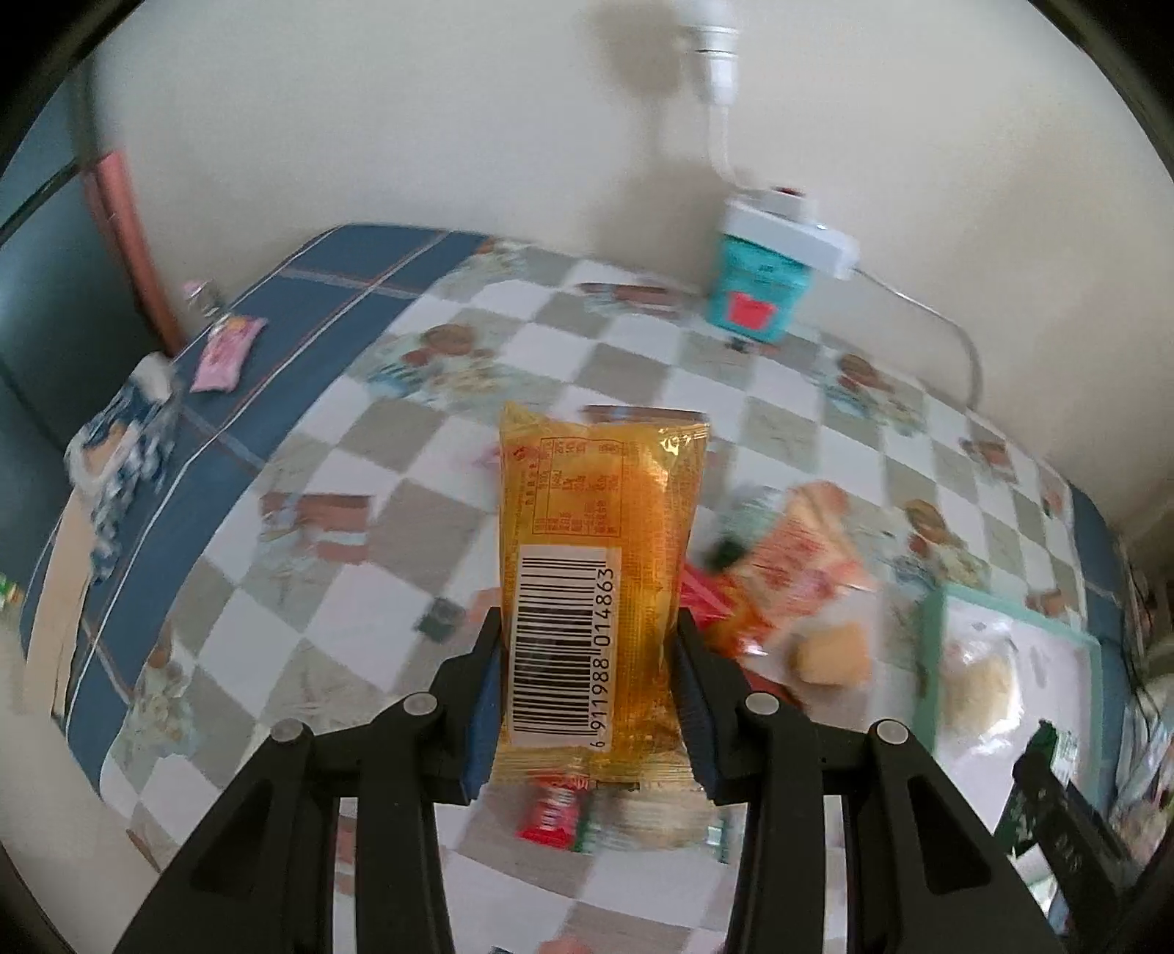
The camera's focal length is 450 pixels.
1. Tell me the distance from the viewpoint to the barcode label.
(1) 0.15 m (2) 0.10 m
2
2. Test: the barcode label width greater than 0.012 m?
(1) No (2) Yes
2
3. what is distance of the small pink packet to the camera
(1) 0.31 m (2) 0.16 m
1
